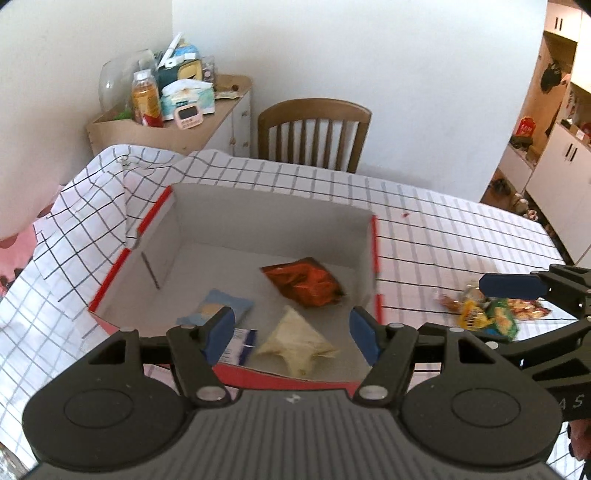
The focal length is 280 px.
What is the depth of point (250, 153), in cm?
117.5
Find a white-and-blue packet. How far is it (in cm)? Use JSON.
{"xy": [242, 345], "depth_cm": 29.6}
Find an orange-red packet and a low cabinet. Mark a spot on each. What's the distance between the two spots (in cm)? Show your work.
Orange-red packet: pixel (303, 283), depth ≈ 31.8 cm
Low cabinet: pixel (222, 122), depth ≈ 71.1 cm
Difference across the image ≈ 44.6 cm
Depth difference = 71.1 − 31.8 = 39.3 cm
Straight-line distance = √(difference across the image² + depth difference²) = √(44.6² + 39.3²) = 59.4 cm
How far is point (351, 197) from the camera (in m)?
0.529
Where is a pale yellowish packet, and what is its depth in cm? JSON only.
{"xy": [296, 343], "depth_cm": 28.1}
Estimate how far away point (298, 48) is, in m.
0.875
